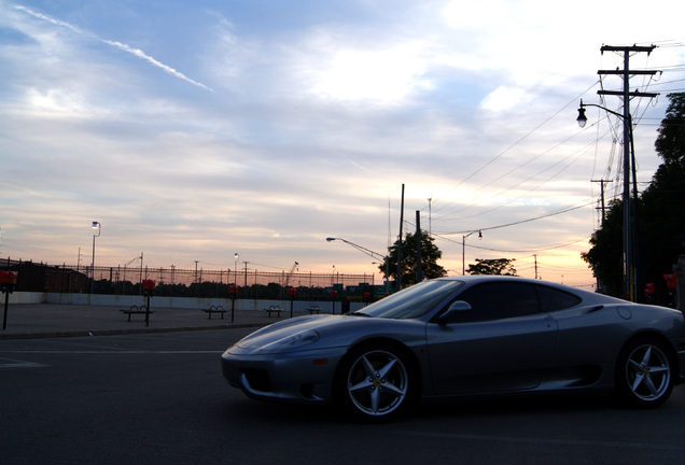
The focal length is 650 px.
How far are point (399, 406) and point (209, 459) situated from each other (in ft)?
5.89

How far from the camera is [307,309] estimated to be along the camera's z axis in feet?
145

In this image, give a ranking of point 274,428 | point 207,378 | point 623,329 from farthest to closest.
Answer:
point 207,378 → point 623,329 → point 274,428

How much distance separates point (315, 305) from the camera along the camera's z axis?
4650 centimetres

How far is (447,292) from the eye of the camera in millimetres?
6094

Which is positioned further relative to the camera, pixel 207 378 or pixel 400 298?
pixel 207 378

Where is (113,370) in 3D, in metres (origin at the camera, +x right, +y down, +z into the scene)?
(-3.20, 1.93, 9.03)

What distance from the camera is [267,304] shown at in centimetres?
4822

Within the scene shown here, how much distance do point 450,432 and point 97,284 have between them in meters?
51.3

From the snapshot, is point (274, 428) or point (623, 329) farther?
point (623, 329)

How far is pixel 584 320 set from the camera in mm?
6168

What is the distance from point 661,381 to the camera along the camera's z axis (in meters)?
6.31

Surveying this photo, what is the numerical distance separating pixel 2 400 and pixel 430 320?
4.28 m

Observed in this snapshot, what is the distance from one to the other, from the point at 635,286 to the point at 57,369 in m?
27.6

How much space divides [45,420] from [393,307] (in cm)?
324

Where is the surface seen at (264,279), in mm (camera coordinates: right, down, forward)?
(-6256, 3753, 51750)

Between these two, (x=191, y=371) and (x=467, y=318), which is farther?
(x=191, y=371)

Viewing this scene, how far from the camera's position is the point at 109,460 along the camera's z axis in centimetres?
421

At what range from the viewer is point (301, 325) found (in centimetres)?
602

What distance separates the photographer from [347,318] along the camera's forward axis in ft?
19.8

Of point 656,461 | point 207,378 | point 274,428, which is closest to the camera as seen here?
point 656,461

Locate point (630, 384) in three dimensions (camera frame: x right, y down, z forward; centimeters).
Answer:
(276, 146, 618)

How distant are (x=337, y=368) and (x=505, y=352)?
1576 millimetres
